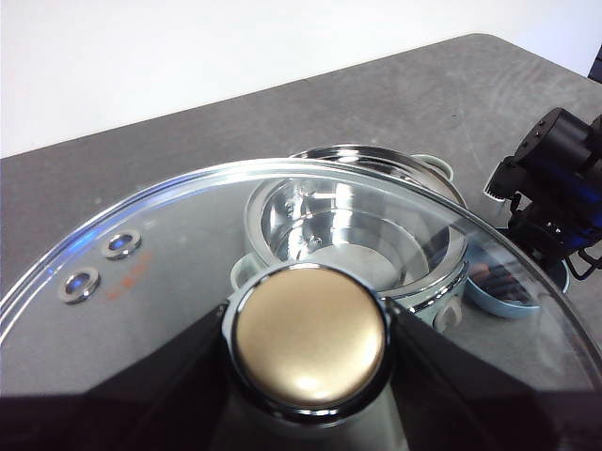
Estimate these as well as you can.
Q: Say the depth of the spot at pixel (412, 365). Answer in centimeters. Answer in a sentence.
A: Along the camera's viewing axis, the spot at pixel (412, 365) is 10 centimeters out.
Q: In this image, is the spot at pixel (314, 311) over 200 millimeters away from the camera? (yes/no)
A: no
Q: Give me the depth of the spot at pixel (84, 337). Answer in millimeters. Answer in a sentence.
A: The spot at pixel (84, 337) lies at roughly 160 millimeters from the camera.
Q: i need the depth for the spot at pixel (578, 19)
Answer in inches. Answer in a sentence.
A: In camera coordinates, the spot at pixel (578, 19) has a depth of 52 inches.
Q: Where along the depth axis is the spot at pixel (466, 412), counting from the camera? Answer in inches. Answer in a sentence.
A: The spot at pixel (466, 412) lies at roughly 3 inches from the camera.
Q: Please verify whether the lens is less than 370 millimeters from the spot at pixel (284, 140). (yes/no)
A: no
